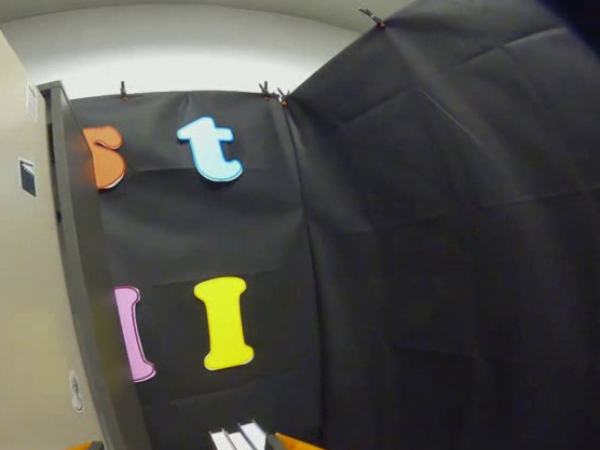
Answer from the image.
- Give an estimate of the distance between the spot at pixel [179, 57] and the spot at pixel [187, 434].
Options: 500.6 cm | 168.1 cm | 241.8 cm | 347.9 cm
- 168.1 cm
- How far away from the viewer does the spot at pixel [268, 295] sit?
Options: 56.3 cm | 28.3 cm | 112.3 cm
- 112.3 cm
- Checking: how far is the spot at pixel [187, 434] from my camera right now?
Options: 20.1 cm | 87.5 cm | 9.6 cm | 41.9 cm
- 87.5 cm
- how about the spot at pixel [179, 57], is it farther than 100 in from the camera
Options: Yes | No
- No
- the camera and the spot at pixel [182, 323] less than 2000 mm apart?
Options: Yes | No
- Yes
